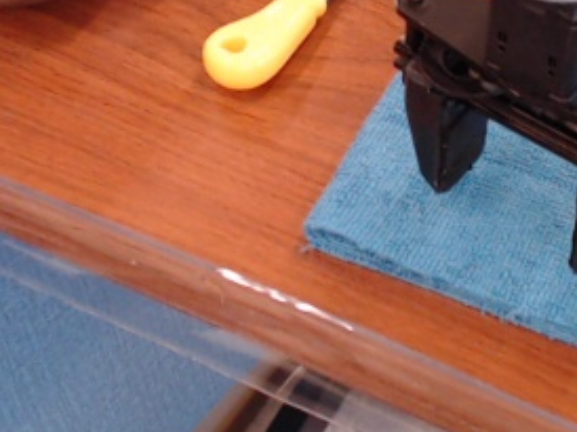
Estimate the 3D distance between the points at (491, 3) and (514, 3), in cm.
0.8
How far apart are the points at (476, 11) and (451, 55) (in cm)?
1.5
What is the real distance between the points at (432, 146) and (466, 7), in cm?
4.6
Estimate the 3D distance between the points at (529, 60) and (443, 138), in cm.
5.6
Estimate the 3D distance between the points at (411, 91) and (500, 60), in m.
0.039
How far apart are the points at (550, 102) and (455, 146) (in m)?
0.060
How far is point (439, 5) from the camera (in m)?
0.379
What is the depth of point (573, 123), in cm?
37.1
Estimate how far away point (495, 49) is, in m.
0.354
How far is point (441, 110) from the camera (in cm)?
38.1
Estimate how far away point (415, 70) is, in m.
0.380
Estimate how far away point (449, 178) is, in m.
0.412
